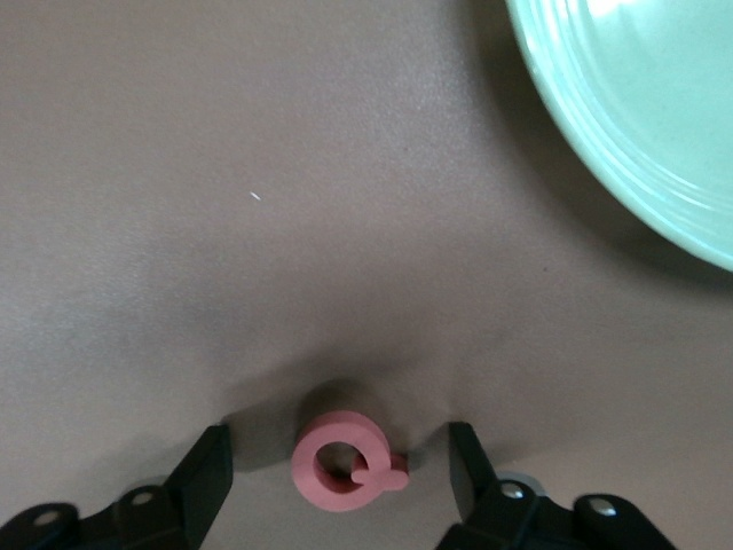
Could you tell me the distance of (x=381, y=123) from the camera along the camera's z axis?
0.432 ft

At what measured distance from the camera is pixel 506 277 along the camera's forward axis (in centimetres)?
13.9

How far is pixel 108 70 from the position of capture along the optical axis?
13.1cm

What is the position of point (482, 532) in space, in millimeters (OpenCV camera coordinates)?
(23, 51, 88)

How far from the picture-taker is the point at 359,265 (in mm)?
139

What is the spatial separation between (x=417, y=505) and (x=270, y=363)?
2.82 inches

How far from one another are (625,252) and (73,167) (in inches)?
6.80

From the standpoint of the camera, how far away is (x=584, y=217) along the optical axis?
13.4cm

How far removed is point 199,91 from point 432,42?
7.0 centimetres

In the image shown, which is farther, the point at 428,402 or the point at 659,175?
the point at 428,402

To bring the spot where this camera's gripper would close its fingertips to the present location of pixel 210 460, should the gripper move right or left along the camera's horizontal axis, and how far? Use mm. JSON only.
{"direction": "left", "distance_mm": 37}

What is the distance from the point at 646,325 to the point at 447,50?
4.13 inches

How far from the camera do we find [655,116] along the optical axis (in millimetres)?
125

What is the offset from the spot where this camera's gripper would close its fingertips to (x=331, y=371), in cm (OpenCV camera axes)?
(-0.2, -2.9, -1.8)

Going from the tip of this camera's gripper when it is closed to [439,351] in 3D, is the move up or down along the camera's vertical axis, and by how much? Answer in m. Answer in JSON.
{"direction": "up", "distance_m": 0.036}

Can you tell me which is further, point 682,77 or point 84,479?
point 84,479

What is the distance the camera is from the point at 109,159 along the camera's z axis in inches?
5.33

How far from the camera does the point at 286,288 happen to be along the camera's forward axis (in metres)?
0.14

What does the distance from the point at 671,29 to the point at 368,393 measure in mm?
139

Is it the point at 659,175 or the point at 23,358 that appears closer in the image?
the point at 659,175

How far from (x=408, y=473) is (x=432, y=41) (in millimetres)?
135

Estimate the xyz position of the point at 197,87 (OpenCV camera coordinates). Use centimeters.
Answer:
(-5.1, -5.6, 13.1)

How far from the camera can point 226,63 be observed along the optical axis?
5.12 inches

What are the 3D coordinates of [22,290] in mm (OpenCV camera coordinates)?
(-113, 4, 143)

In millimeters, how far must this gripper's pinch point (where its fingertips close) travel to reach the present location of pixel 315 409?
23
